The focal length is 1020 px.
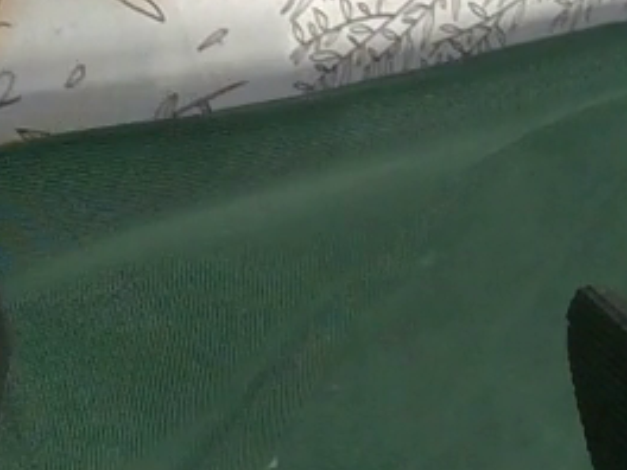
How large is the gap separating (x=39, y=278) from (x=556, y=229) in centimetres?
15.0

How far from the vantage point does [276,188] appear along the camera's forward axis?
17.9 centimetres

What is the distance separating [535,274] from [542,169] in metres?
0.03

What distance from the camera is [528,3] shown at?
21.7 centimetres

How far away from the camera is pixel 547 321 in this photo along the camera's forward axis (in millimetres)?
276

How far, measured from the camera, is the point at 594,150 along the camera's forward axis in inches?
10.14

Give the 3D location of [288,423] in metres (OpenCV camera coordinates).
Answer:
(-0.005, 0.039, 0.214)

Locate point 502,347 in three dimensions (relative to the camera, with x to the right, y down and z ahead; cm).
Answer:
(4.8, 2.8, 26.5)

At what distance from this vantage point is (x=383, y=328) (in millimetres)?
225

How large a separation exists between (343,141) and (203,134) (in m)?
0.03

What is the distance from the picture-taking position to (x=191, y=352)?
18.5 cm

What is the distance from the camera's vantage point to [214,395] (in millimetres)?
194

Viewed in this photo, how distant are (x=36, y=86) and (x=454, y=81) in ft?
0.30

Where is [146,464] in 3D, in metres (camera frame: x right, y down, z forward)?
(-0.030, 0.041, 0.187)

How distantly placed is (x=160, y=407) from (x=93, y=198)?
4.9cm

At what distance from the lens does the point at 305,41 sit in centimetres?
17.7

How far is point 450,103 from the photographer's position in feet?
0.67
